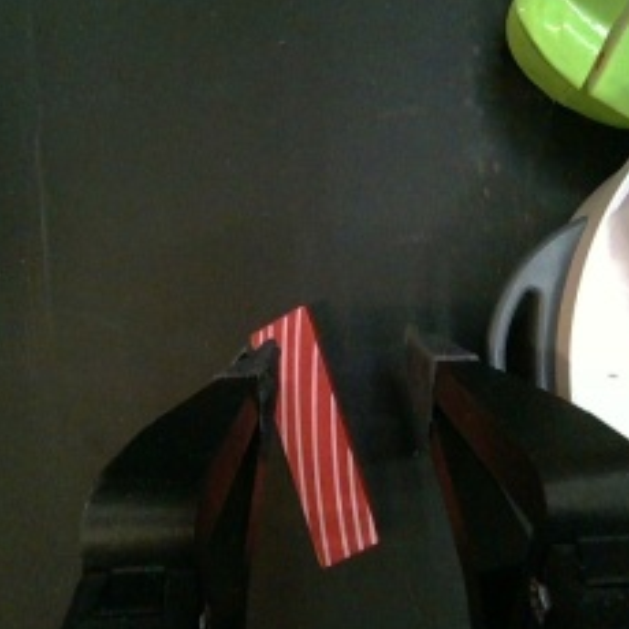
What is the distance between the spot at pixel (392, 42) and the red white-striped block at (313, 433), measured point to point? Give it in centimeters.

roughly 13.3 centimeters

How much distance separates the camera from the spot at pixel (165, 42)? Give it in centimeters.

Looks like 20.7 centimeters.

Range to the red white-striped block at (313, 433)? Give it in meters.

Maybe 0.173 meters.

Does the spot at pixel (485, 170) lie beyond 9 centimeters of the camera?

Yep

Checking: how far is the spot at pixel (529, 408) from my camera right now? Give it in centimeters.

The camera is 8.8 centimeters from the spot at pixel (529, 408).

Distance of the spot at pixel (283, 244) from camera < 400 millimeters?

Yep

